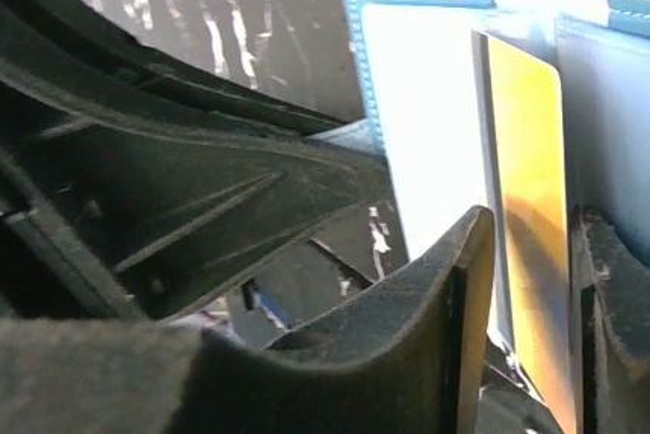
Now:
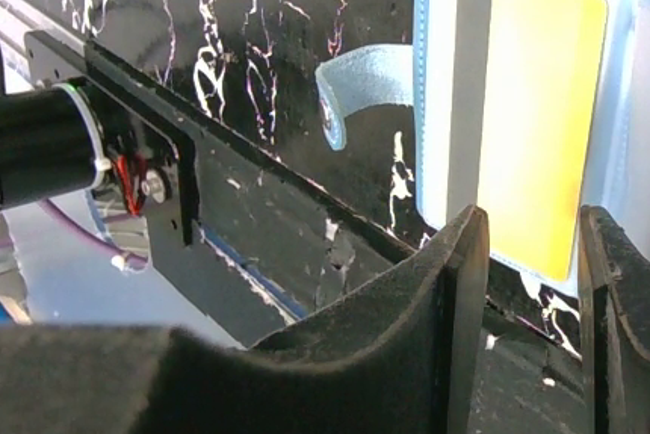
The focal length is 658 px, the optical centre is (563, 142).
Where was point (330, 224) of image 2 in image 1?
[342, 282]
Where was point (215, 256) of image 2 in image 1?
[267, 318]
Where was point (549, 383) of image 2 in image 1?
[532, 433]
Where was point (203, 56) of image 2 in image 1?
hidden
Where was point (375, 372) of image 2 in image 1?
on the gripper
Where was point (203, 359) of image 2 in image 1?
on the gripper
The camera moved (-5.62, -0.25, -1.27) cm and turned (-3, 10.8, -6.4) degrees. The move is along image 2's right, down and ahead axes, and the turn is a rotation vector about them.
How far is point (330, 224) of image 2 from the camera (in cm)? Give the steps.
Same point in image 1: (342, 282)
Lens distortion: small
With the camera's turn undone = (342, 282) rotated by (3, -10.8, 6.4) degrees = (182, 222)
Shift in x = 182 − 330 = -148 px
Pixels from centre = 182 − 563 = -381 px
Depth = (focal length × move right − pixels from centre × move ahead) / shift = (658 × (-5.62) − (-381) × (-1.27)) / (-148) = (-3697.96 − 483.87) / (-148) = -4181.83 / (-148) = 28.3 cm
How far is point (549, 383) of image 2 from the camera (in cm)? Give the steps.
Same point in image 1: (532, 433)
Lens distortion: small
With the camera's turn undone = (532, 433) rotated by (3, -10.8, 6.4) degrees = (376, 389)
Shift in x = 376 − 549 = -173 px
Pixels from centre = 376 − 563 = -187 px
Depth = (focal length × move right − pixels from centre × move ahead) / shift = (658 × (-5.62) − (-187) × (-1.27)) / (-173) = (-3697.96 − 237.49) / (-173) = -3935.45 / (-173) = 22.7 cm
